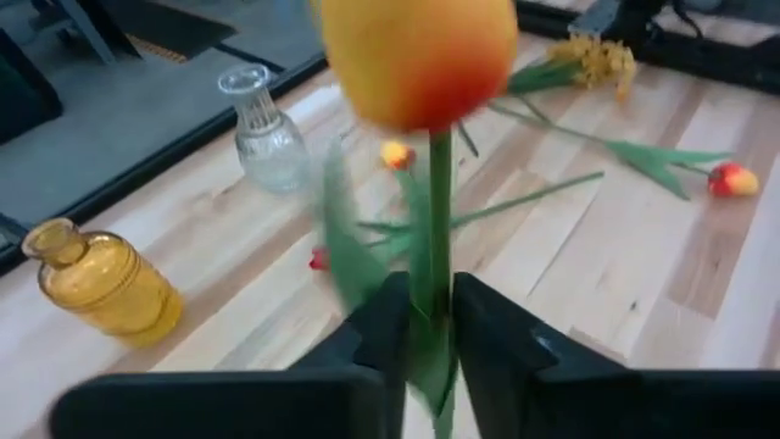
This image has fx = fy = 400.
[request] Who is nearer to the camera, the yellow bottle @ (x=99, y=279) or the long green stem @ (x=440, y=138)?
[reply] The long green stem is nearer.
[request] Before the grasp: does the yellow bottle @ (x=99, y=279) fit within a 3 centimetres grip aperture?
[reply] No
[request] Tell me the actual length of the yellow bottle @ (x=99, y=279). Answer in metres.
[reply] About 0.132 metres, I think.
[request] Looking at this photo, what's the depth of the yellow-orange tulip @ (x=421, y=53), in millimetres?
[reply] Roughly 66 millimetres from the viewpoint.
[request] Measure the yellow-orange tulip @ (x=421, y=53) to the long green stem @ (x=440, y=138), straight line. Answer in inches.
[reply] About 0.8 inches.
